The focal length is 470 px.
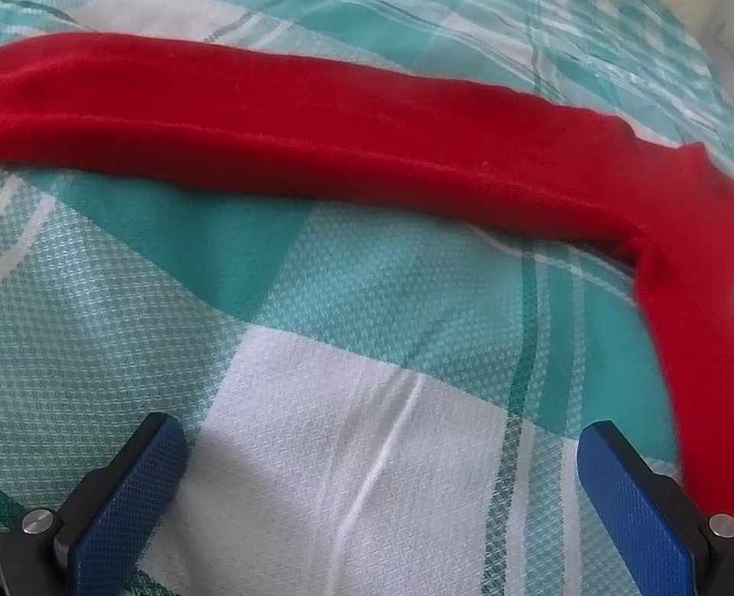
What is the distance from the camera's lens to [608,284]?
169 millimetres

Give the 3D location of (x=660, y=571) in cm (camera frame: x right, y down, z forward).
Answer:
(5.1, 4.9, 6.1)

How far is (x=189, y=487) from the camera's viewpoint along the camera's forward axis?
3.22 inches

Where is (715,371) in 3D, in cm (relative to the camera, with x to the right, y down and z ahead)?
(13.6, 3.0, 14.6)

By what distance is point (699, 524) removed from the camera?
6.0cm

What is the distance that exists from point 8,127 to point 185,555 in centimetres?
13.0

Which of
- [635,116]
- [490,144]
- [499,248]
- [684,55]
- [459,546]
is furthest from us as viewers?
[684,55]

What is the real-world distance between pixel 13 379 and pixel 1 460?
0.018 metres

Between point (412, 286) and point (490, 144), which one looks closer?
point (412, 286)

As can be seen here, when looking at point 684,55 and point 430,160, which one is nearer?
point 430,160

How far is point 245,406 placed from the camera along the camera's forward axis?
3.63 inches

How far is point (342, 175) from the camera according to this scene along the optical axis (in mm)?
140

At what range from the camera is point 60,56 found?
0.429ft

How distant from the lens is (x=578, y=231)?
0.174m

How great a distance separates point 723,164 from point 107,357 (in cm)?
58.8

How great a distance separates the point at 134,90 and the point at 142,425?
0.116 meters

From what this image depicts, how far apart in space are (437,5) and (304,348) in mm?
339

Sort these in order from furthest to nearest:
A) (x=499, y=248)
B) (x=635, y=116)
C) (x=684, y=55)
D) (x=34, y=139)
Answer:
(x=684, y=55)
(x=635, y=116)
(x=499, y=248)
(x=34, y=139)

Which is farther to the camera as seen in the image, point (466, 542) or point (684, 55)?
point (684, 55)

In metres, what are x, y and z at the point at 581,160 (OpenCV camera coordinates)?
(0.105, -0.067, 0.207)

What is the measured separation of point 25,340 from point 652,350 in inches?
7.58

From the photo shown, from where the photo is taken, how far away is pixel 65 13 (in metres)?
0.168

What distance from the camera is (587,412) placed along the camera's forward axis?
125mm
